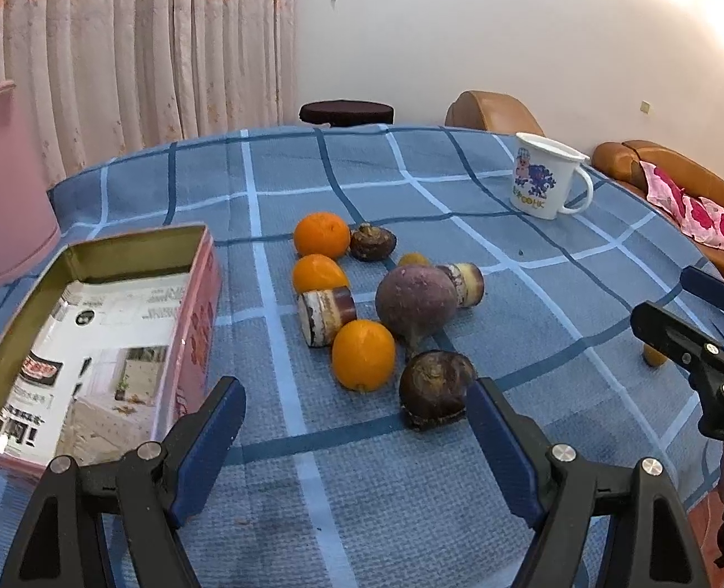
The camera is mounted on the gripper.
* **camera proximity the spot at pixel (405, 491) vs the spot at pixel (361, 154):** the spot at pixel (405, 491)
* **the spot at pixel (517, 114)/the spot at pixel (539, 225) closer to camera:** the spot at pixel (539, 225)
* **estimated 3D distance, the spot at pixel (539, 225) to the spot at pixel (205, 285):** 0.377 metres
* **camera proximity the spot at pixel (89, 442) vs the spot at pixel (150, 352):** the spot at pixel (89, 442)
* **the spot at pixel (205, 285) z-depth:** 0.213 metres
